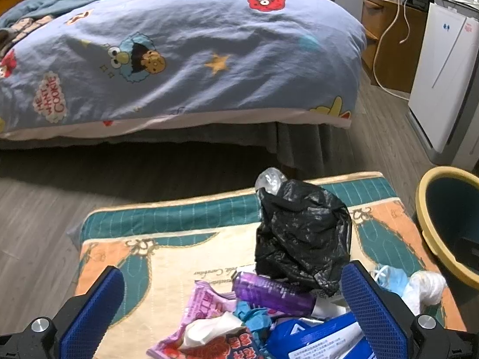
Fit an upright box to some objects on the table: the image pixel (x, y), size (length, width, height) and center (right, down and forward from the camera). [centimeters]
1. black plastic bag: [302, 235], [13.7, 11.0, 8.5], [7.5, 7.2, 30.9] cm

